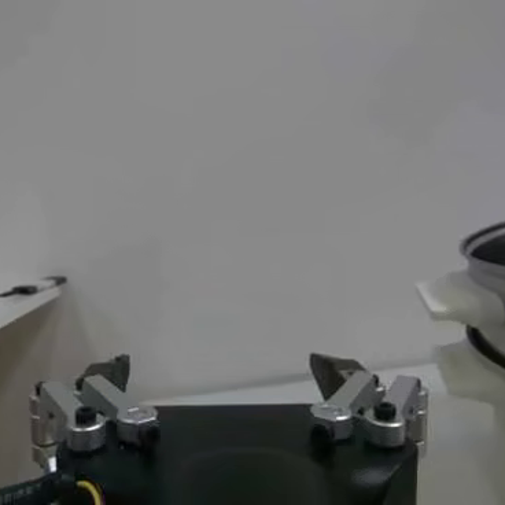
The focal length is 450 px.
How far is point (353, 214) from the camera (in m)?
0.655
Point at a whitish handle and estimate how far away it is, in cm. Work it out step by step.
Pixel: (457, 301)
Endpoints: (418, 289), (504, 306)
Size in pixels = √((504 - 418)² + (306 - 289)²) = 88 px
Real size ≈ 6.6 cm
Depth = focal length × real size / size in pixels = 450 × 6.6 / 88 = 33.8 cm
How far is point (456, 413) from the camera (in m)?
0.518
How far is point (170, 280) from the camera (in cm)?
72.0
